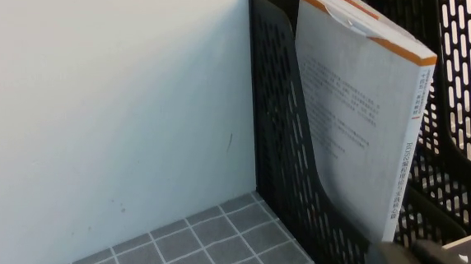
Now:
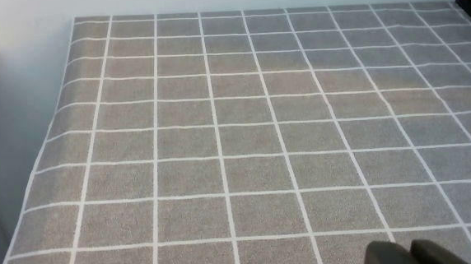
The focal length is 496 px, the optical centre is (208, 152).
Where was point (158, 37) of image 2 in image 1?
out of view
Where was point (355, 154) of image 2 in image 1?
out of view
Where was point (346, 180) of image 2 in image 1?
out of view
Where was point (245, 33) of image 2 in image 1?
out of view
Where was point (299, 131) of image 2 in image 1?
out of view
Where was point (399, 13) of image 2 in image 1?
[213, 223]
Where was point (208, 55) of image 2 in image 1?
out of view
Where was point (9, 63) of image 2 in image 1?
out of view
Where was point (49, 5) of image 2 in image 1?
out of view
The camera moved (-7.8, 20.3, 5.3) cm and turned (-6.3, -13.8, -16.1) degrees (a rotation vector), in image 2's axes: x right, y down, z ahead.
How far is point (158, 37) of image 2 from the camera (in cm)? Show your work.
Match in image 1: out of view, so can't triangulate
Depth by eye ~ 53.7 cm
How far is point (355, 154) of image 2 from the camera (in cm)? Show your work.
Match in image 1: out of view, so can't triangulate
Depth by eye ~ 39.0 cm
